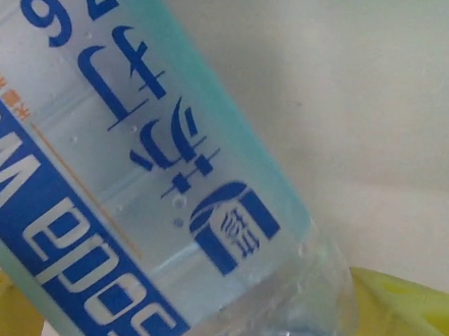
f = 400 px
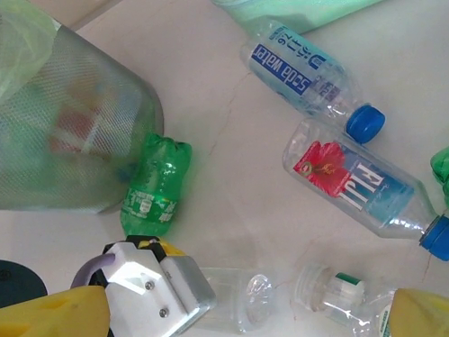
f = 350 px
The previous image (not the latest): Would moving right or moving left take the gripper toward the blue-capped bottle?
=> left
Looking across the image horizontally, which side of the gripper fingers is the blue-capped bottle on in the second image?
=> right
